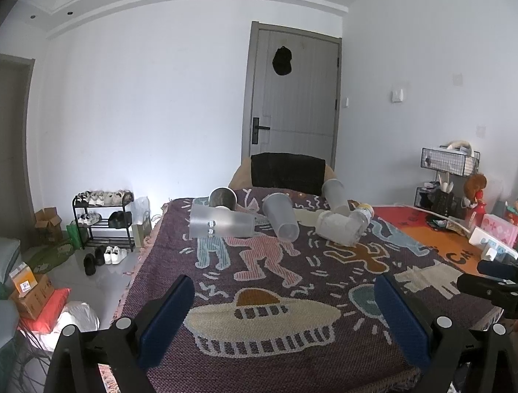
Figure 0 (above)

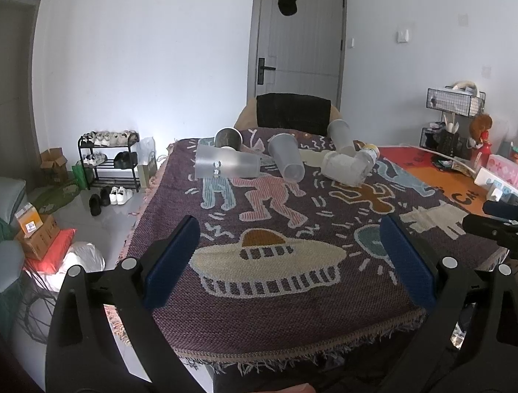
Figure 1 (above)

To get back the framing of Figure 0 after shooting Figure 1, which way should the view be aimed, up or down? up
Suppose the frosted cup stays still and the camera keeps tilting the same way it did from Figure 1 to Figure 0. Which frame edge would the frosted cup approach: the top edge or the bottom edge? the bottom edge
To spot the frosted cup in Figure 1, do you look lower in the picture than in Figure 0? no
